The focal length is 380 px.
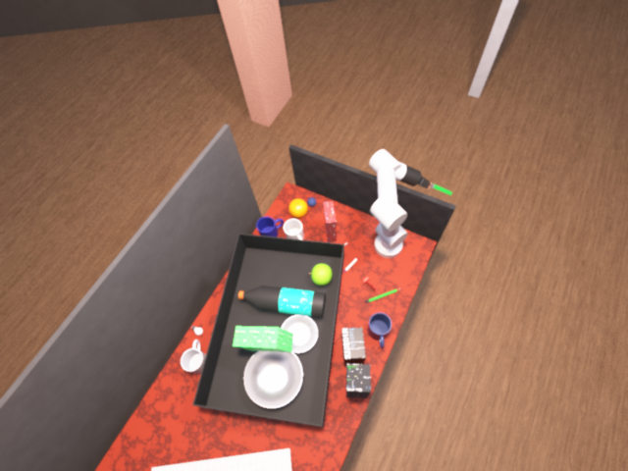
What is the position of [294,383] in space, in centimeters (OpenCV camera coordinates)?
(-6.4, 49.1, 126.4)

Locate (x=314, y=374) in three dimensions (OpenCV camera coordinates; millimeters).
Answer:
(2, 472, 1290)

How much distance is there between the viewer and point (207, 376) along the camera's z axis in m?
1.250

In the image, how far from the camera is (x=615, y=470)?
1687 mm

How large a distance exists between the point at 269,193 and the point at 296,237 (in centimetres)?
108.0

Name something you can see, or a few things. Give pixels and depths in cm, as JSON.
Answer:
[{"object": "mug", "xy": [267, 226], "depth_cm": 156.7}, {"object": "box", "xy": [358, 381], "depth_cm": 109.1}]

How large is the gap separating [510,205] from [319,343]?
65.48 inches

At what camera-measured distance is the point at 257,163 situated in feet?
8.626

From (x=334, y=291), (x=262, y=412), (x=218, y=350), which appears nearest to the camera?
(x=262, y=412)

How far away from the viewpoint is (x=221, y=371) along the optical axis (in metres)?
1.315

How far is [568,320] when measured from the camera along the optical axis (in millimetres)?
2002

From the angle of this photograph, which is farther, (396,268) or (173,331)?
(173,331)

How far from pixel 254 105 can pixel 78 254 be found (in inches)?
58.96

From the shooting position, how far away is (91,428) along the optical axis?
1.515 meters

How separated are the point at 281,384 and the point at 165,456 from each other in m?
0.420

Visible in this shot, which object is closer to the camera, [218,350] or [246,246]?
[218,350]

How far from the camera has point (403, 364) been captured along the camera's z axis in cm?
195.2

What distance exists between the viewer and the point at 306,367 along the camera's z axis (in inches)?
51.27
